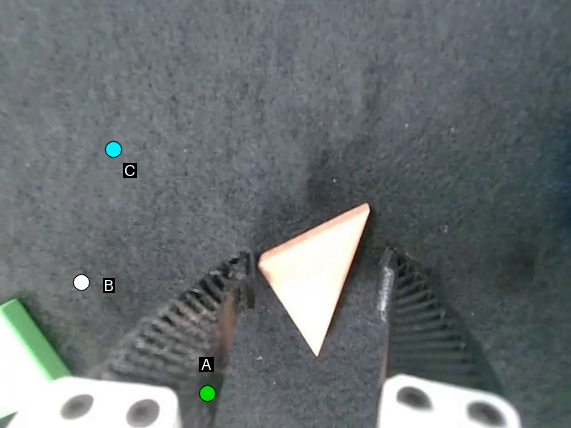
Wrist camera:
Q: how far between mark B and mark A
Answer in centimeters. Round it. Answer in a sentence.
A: The distance from mark B to mark A is 7 cm.
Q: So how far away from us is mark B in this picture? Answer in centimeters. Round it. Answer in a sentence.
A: The range from the camera to mark B is 14 cm.
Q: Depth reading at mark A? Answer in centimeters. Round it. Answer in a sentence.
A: Measured from the camera, mark A is 9 cm away.
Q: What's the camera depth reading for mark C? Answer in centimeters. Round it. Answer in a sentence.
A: The range from the camera to mark C is 12 cm.
